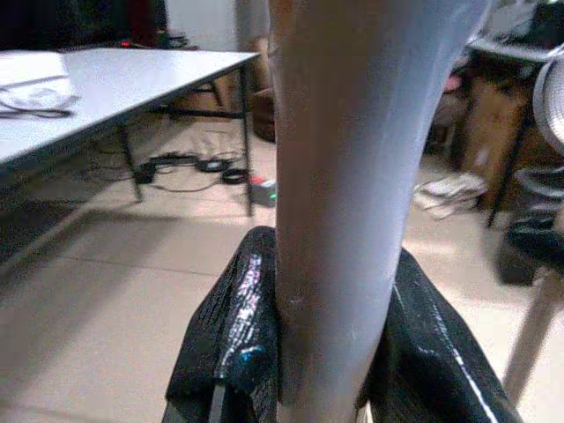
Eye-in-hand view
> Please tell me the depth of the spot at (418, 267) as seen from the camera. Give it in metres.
0.066 m, roughly.
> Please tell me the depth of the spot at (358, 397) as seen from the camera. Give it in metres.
0.067 m, roughly.
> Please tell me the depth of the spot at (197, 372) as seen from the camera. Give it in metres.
0.055 m, roughly.
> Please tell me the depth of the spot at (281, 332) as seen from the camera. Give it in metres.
0.065 m, roughly.
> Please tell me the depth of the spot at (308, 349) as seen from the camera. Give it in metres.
0.062 m, roughly.
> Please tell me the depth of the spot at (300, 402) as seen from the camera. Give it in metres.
0.069 m, roughly.
